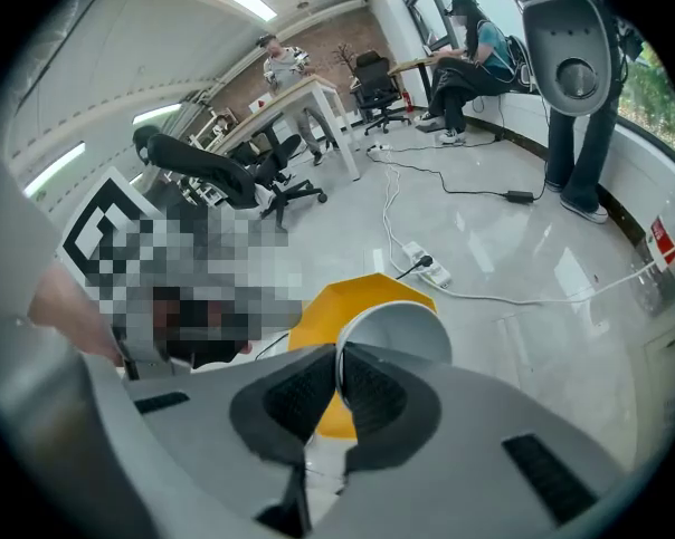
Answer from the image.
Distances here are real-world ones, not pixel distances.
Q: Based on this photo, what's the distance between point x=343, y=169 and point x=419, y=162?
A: approx 73.3 centimeters
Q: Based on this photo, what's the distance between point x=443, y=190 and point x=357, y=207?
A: approx 48.3 centimeters
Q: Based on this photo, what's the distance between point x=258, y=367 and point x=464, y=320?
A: approx 51.2 centimeters
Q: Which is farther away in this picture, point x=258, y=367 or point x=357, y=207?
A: It would be point x=357, y=207.
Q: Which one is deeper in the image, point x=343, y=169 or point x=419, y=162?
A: point x=343, y=169
